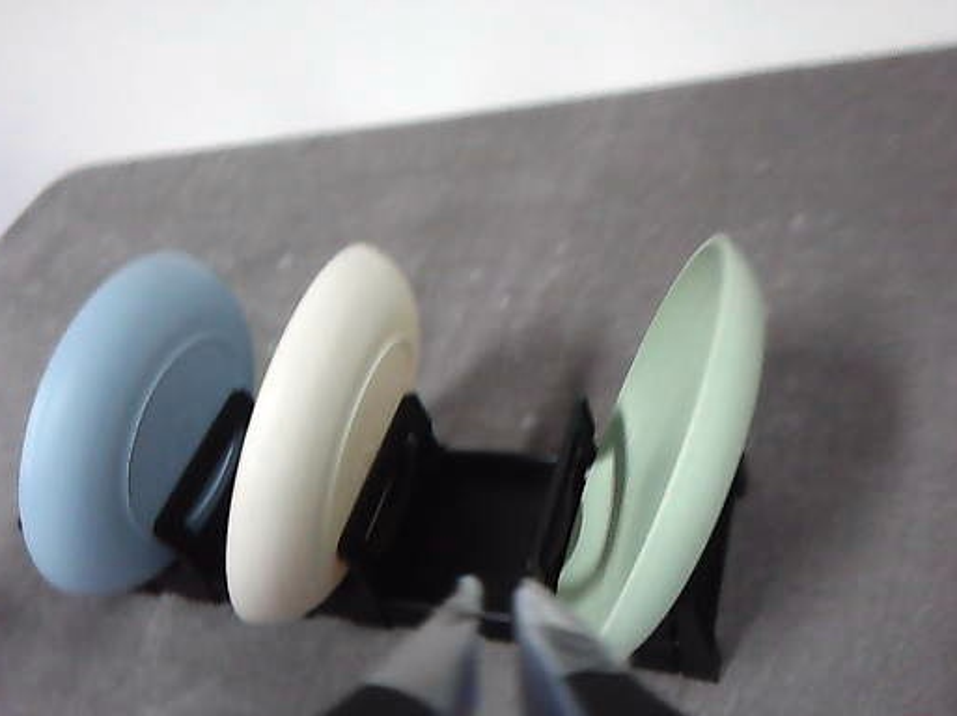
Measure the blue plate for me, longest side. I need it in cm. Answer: Around 18 centimetres, longest side.
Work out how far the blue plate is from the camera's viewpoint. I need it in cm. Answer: 43 centimetres.
